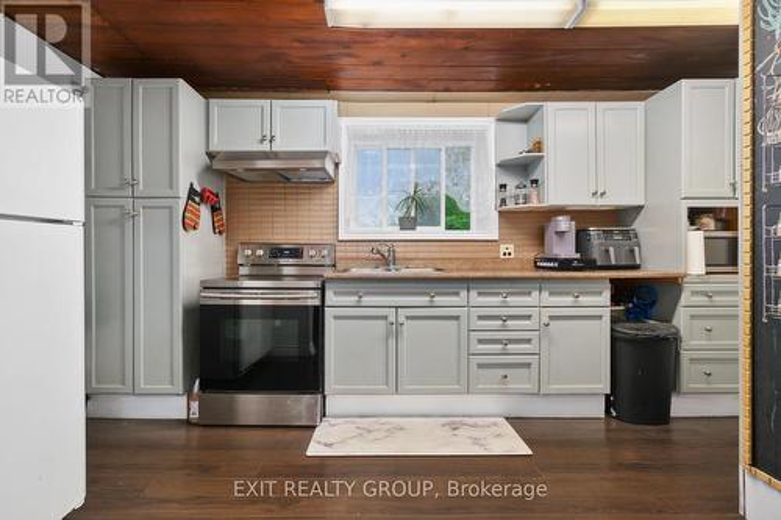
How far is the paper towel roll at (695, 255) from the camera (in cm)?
281.4
